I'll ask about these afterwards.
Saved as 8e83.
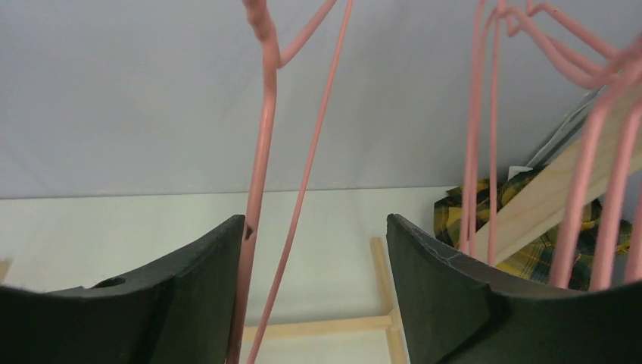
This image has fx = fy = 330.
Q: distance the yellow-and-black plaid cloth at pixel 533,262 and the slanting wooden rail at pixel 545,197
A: Approximately 0.294 meters.
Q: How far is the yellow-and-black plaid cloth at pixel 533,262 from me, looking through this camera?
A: Approximately 0.421 meters.
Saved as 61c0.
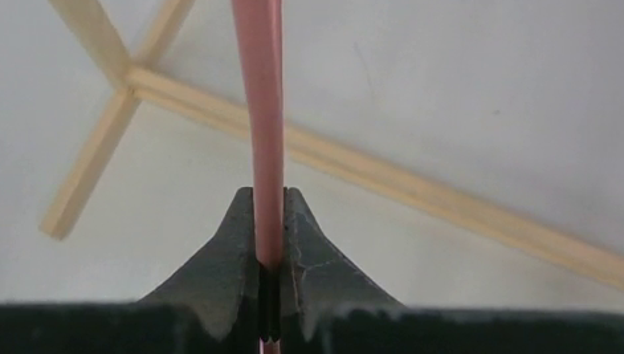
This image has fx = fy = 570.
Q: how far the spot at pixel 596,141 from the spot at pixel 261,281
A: Approximately 0.464 meters.
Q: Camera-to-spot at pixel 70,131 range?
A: Approximately 0.468 meters.
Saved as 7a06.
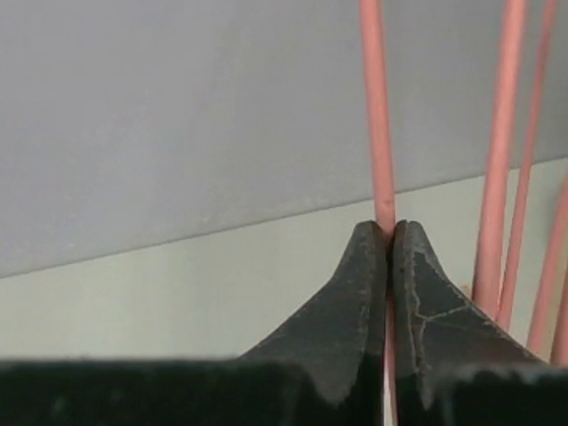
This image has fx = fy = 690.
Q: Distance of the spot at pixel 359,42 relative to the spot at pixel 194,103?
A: Approximately 0.133 meters.
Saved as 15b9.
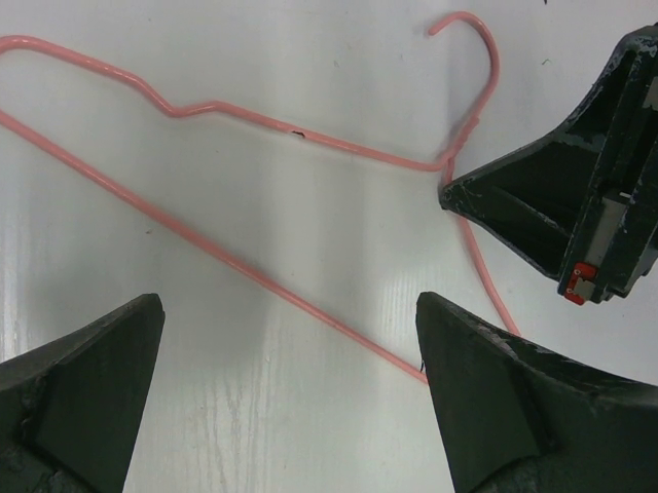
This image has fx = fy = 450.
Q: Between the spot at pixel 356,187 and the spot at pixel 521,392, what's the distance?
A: Approximately 0.160 meters.
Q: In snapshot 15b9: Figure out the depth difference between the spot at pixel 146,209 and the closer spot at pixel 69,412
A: Approximately 0.099 meters.
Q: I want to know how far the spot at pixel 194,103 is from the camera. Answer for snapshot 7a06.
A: Approximately 0.538 meters.
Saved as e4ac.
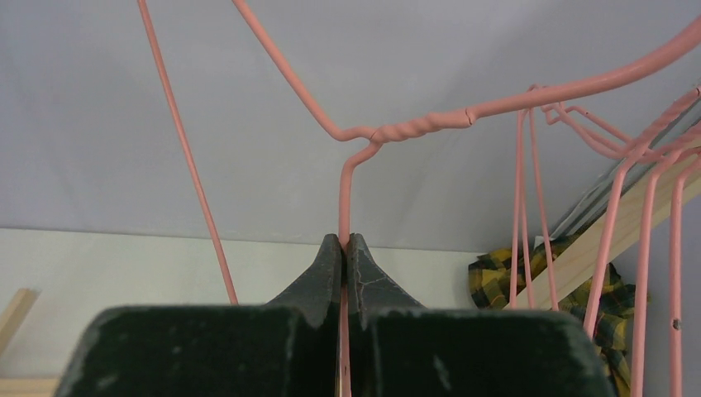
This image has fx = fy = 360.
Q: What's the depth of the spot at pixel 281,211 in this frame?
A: Approximately 0.613 meters.
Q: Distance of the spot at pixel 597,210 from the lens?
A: Approximately 0.622 meters.
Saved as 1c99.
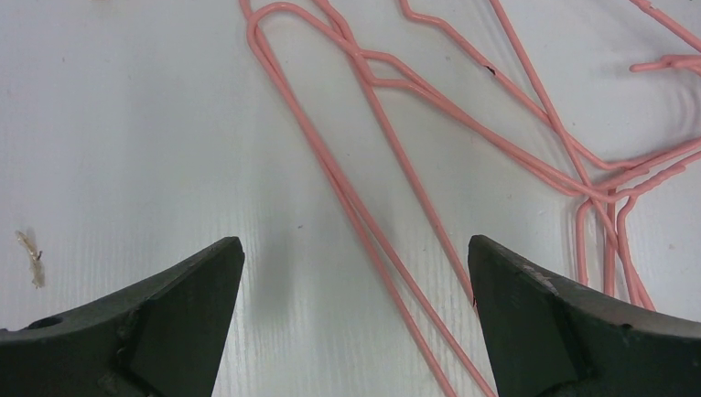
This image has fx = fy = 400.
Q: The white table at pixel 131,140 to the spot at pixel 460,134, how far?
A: Approximately 0.180 meters.
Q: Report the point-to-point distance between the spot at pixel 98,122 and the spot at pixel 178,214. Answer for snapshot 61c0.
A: Approximately 0.100 meters.
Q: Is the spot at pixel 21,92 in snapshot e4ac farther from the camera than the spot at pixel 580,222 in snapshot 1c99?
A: Yes.
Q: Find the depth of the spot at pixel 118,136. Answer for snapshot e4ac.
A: Approximately 0.483 meters.
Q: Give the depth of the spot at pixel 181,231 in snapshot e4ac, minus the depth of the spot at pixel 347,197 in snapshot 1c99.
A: 0.413 meters.
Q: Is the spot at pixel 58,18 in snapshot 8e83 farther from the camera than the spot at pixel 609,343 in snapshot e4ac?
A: No.
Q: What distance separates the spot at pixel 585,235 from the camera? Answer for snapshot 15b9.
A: Approximately 0.179 meters.
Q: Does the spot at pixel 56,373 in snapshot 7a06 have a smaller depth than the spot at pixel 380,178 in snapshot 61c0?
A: Yes.
